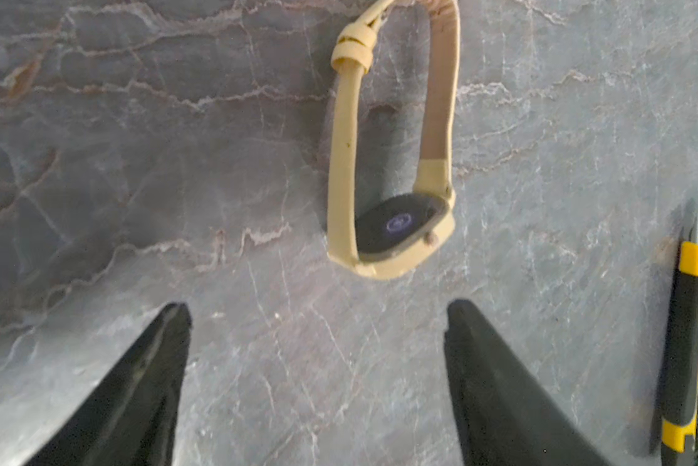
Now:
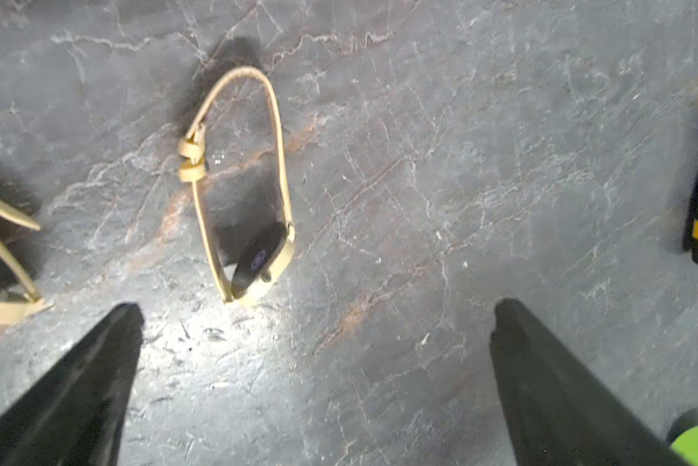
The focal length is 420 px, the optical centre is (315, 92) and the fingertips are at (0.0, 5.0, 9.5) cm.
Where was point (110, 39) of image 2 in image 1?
out of view
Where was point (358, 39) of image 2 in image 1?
[228, 242]
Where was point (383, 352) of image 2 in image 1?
out of view
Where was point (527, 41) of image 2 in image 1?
[483, 218]
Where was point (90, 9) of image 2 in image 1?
out of view
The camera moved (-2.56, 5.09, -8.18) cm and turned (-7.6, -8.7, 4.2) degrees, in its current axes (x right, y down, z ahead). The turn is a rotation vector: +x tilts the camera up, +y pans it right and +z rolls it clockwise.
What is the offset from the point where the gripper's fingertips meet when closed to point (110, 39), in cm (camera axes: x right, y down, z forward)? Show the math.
Same point in image 1: out of view, so can't triangulate
Estimated depth ≈ 17.0 cm
Right of the camera = (x − centre x) × depth / focal length = (110 − 315) × 17.0 / 420 = -8.3 cm
Down from the camera = (y − centre y) × depth / focal length = (39 − 92) × 17.0 / 420 = -2.1 cm
From the fingertips = (right, down, depth) − fingertips = (-8.3, -2.1, 17.0) − (0.0, 5.0, 9.5) = (-8.3, -7.1, 7.5) cm
Would the fingertips close on that exact spot? no
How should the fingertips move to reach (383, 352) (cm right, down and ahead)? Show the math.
Same point in image 1: out of view, so can't triangulate
Estimated depth ≈ 24.2 cm
Right of the camera ≈ 3.9 cm
Down from the camera ≈ 14.1 cm
From the fingertips = (right, down, depth) − fingertips = (3.9, 14.1, 24.2) − (0.0, 5.0, 9.5) = (3.9, 9.1, 14.7) cm
Would the fingertips close on that exact spot? no
